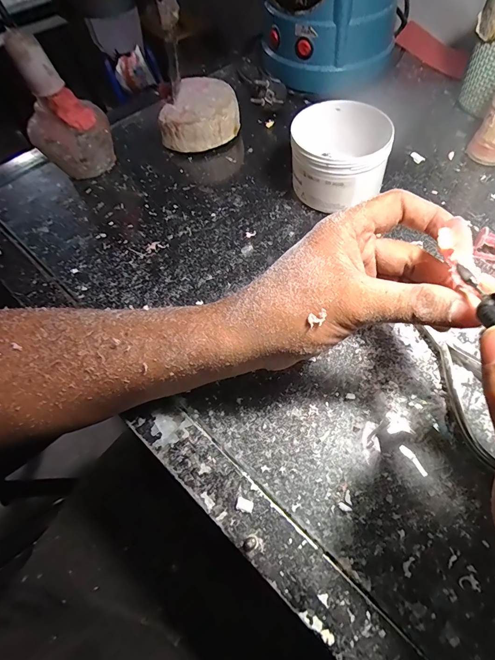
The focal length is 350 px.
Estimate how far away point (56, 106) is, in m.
0.31
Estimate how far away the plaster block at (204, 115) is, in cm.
40.1
